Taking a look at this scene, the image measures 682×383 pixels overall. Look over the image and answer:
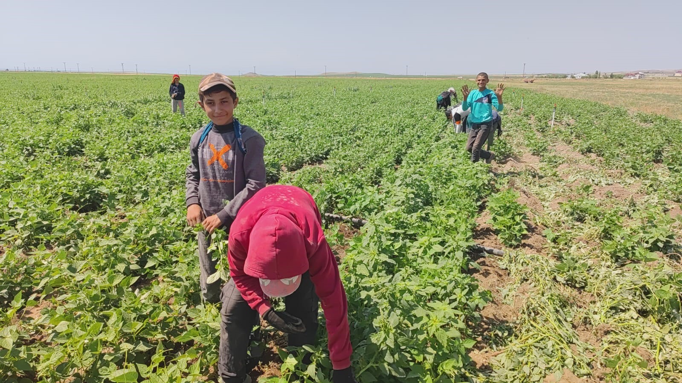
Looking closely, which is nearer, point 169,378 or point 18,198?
point 169,378

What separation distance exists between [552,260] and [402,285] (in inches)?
86.5

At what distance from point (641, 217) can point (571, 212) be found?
0.80m

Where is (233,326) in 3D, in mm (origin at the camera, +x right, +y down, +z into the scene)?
(-613, 776, 2109)

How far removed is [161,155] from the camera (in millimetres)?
7301

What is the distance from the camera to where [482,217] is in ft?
17.2

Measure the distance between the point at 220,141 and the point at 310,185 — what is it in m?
3.44

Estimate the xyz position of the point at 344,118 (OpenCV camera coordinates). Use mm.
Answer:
(131, -2804, 14172)

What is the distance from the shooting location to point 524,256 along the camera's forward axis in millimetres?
3947

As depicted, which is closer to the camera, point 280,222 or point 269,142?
point 280,222

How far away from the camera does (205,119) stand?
42.5ft

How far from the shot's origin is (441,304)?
2490 millimetres

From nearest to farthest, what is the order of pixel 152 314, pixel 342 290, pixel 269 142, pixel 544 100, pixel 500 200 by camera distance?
pixel 342 290
pixel 152 314
pixel 500 200
pixel 269 142
pixel 544 100

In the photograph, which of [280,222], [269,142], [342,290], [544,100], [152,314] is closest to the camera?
[280,222]

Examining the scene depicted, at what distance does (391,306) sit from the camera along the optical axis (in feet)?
7.94

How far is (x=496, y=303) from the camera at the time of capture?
11.2 ft

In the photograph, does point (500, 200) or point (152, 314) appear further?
point (500, 200)

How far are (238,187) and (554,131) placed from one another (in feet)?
44.1

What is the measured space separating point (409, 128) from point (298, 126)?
11.9 ft

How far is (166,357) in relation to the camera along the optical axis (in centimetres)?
267

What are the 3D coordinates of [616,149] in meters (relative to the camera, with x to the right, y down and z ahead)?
(6.64, -1.02, 8.88)

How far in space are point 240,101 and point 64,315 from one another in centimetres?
2062

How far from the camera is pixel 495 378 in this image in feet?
8.29
